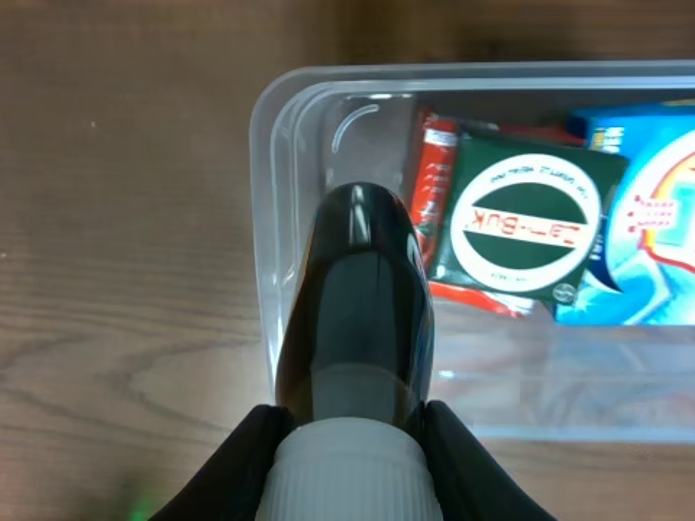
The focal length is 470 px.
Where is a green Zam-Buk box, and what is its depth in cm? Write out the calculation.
Pixel: (532, 187)
Edges: (513, 294), (542, 143)
Size in the image = √((542 - 513)² + (294 - 143)²) = 154 px
Actual size ≈ 6.0 cm
Depth = focal length · actual size / size in the image = 470 · 6.0 / 154 = 18.3 cm
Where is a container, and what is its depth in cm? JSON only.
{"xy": [539, 381], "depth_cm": 28.2}
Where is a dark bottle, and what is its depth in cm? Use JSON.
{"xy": [358, 340], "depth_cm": 9.5}
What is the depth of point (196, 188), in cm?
25.1
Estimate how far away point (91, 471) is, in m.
0.329
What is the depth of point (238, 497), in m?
0.062
